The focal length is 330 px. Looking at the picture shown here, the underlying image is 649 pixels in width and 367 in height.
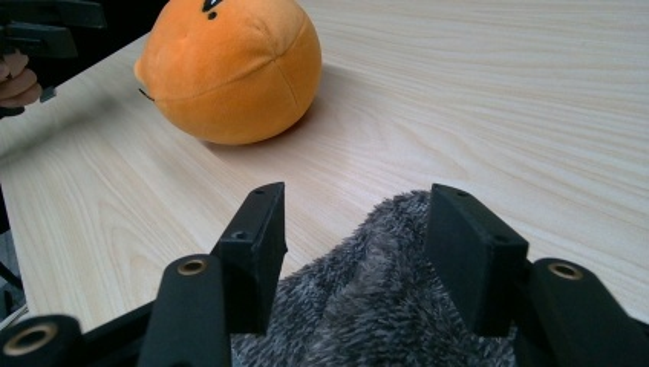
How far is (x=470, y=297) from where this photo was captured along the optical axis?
7.5 cm

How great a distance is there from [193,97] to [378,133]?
0.127 m

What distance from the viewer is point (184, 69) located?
0.209 metres

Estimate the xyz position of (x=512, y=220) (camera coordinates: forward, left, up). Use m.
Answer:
(0.167, -0.095, -0.019)

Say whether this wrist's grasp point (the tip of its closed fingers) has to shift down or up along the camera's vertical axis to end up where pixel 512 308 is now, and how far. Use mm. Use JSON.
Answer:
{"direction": "down", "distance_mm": 20}

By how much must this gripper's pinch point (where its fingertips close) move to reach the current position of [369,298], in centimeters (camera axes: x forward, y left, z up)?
(2.2, -0.9, -4.0)

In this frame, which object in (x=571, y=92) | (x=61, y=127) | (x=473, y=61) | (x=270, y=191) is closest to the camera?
(x=270, y=191)

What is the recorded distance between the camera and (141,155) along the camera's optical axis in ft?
1.008

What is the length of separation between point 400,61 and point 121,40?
1.768 ft

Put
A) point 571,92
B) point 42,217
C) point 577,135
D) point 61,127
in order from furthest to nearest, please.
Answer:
point 61,127 > point 42,217 > point 571,92 > point 577,135

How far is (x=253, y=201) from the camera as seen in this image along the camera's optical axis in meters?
0.091

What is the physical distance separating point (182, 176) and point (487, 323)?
248 millimetres

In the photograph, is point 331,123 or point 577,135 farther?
point 331,123

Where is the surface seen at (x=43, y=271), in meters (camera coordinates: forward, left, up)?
(0.238, 0.202, -0.064)

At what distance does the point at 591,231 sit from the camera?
15.3 centimetres

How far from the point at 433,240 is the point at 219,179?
7.59 inches

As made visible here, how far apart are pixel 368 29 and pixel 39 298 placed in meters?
0.358

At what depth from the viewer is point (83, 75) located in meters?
0.514

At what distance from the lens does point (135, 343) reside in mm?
63

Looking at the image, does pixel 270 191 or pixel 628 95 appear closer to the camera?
pixel 270 191

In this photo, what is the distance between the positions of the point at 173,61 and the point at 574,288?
0.751 ft

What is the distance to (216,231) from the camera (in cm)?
21.8

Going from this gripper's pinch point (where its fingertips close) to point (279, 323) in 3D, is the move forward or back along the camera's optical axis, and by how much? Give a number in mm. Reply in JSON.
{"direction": "forward", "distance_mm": 27}

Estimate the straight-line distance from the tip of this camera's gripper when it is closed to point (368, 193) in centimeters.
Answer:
9.3

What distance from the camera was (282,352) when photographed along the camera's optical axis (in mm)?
133

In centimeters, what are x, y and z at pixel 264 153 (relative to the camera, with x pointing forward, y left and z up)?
(25.8, 4.7, 2.3)
